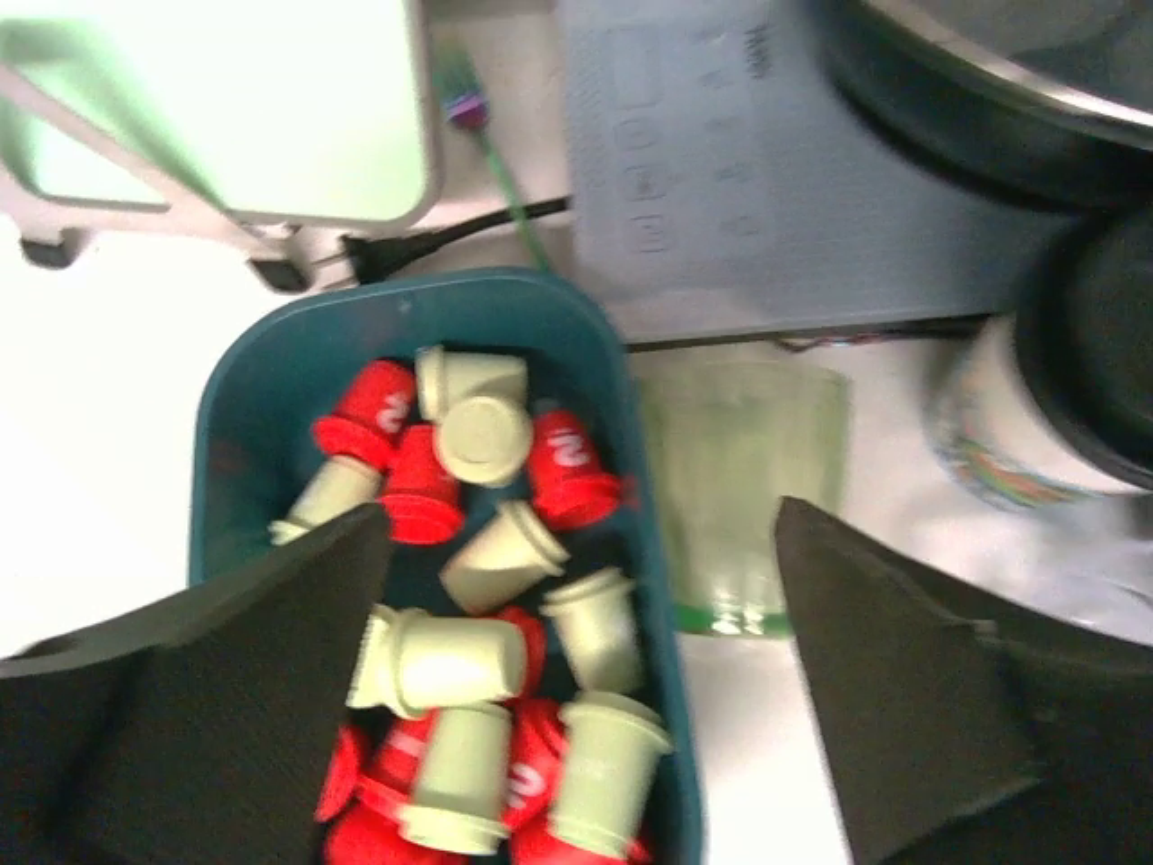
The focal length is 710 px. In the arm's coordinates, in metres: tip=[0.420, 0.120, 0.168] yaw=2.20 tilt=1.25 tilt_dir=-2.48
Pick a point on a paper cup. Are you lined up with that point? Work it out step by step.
Paper cup: pixel (458, 793)
Going straight down, the gripper lands at: (594, 604)
Error right in the picture: about -0.043 m
Error up in the picture: about -0.063 m
Picture right, in the arm's axes = (cos(yaw), sin(yaw)) = (cos(2.20), sin(2.20)) = (-0.589, 0.808)
Picture up, in the arm's axes = (-sin(yaw), cos(yaw)) = (-0.808, -0.589)
Move = error right * picture right + error up * picture up = -0.043 * (-0.589, 0.808) + (-0.063) * (-0.808, -0.589) = (0.076, 0.002) m
Target = tip + move = (0.420, 0.120) + (0.076, 0.002) = (0.496, 0.122) m
Distance to move = sqrt(0.076^2 + 0.002^2) = 0.076 m
Lined up (within 0.02 m)? 0.076 >= 0.02, so no
